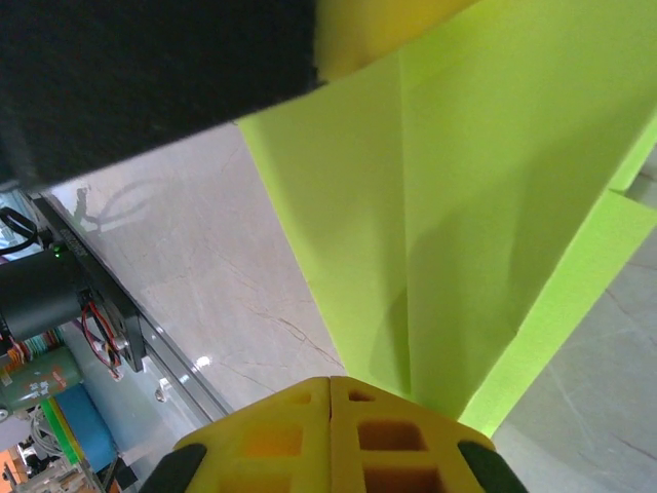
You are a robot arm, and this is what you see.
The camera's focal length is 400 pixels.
<question>distance from camera to the paper seen at [482, 205]?</question>
<answer>The camera is 6.7 centimetres from the paper seen at [482, 205].</answer>
<question>I want to know how far pixel [242, 150] is from the camera.</question>
<answer>Pixel [242, 150] sits about 11.9 centimetres away.</answer>
<question>How far back from the lens is pixel [20, 293]?</question>
<answer>It's roughly 29.3 centimetres from the lens.</answer>
